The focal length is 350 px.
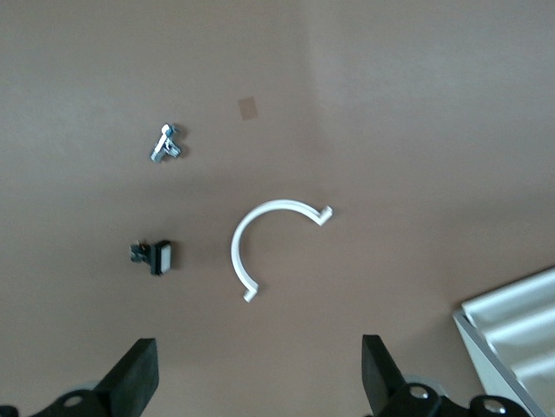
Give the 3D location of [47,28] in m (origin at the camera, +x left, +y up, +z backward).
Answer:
(0.324, 0.254, -0.493)

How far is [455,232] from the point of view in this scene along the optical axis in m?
0.527

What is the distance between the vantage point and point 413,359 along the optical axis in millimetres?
581

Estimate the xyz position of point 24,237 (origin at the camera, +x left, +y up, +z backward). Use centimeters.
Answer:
(41.5, -4.8, -57.0)

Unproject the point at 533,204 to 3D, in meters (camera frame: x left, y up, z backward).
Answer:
(-0.384, 0.006, -0.510)

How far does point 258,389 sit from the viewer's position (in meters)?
0.612

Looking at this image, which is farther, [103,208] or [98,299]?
[98,299]

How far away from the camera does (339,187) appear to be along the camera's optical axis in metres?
0.521

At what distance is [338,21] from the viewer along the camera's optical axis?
469mm

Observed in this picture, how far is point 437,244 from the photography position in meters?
0.533

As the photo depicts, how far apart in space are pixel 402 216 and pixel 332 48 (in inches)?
10.38

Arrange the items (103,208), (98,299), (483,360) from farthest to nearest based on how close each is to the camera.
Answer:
(98,299), (103,208), (483,360)

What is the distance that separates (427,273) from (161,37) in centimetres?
53.1

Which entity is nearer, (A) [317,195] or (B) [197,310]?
(A) [317,195]

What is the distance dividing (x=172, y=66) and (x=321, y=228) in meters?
0.321

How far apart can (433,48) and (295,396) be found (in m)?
0.601

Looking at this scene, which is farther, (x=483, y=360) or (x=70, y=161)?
(x=70, y=161)

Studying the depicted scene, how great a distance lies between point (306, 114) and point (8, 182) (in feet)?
1.570

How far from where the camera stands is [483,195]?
0.511m

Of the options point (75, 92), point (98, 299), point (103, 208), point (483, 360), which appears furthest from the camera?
point (98, 299)

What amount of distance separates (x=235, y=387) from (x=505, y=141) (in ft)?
1.946

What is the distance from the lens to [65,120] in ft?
1.711

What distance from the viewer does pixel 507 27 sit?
1.504 feet
